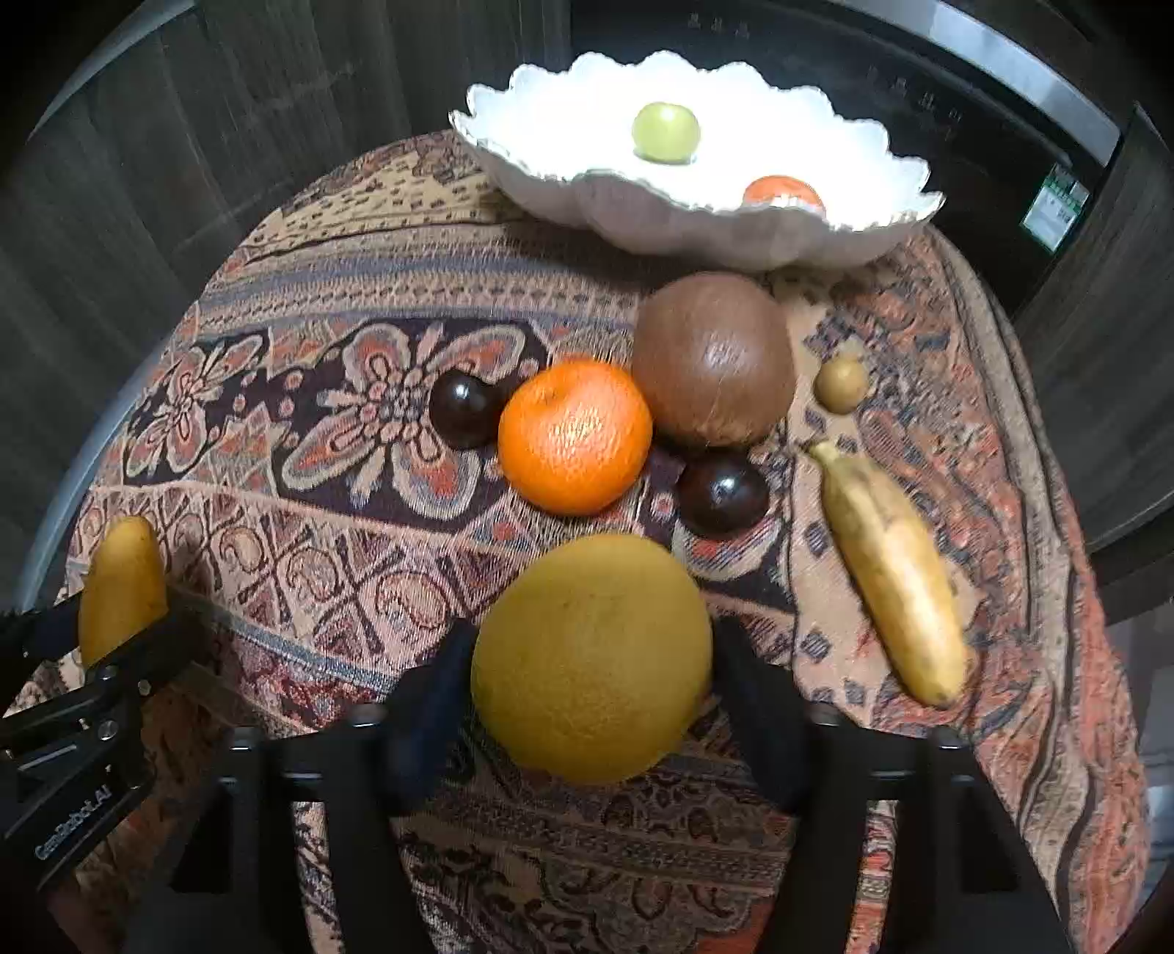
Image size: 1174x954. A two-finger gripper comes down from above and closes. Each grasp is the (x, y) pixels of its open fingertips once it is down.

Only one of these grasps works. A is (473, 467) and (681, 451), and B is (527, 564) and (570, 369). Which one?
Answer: B

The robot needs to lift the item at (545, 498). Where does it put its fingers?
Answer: [[554, 356], [566, 597]]

